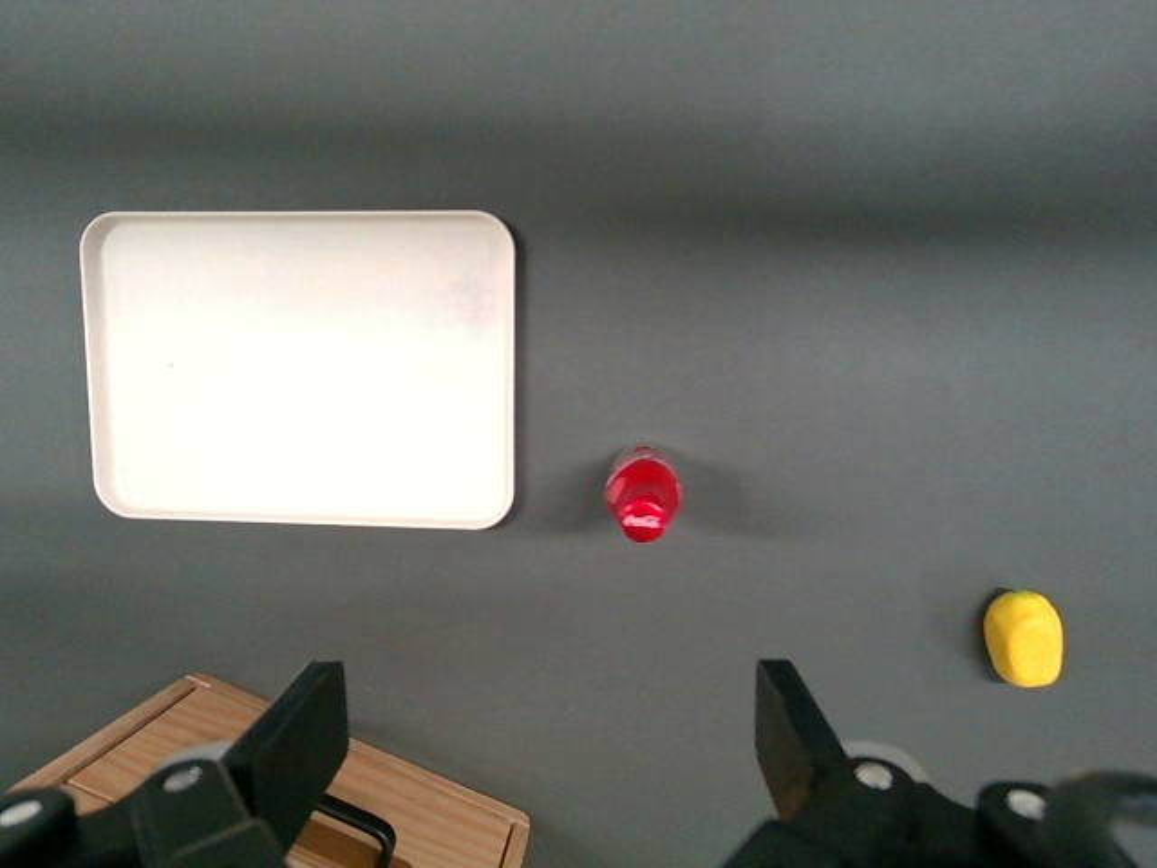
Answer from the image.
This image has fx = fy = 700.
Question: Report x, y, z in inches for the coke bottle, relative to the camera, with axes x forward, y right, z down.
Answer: (17.0, 1.4, 1.4)

